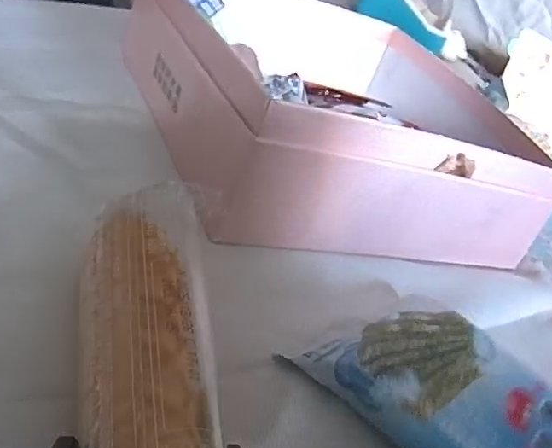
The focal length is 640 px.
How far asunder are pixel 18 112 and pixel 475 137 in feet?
0.890

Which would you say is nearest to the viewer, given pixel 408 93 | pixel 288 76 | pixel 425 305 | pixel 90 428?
pixel 90 428

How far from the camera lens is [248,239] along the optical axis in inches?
10.51

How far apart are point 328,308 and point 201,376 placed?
0.115 m

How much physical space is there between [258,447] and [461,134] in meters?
0.284

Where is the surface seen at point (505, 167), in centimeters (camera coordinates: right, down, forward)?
(11.6, -3.0, 30.7)

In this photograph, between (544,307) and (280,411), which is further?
(544,307)

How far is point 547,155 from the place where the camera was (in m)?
0.343

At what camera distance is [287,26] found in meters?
0.424

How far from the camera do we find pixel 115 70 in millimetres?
368

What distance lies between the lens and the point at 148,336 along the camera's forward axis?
0.492ft

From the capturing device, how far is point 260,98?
0.239 meters

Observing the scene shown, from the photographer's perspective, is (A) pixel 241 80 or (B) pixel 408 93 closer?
(A) pixel 241 80

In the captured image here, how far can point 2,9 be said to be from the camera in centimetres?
39.3

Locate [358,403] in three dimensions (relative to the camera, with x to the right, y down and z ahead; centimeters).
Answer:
(2.9, 5.8, 20.5)

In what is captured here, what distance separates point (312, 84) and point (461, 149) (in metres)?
0.162

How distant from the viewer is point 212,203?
262 millimetres
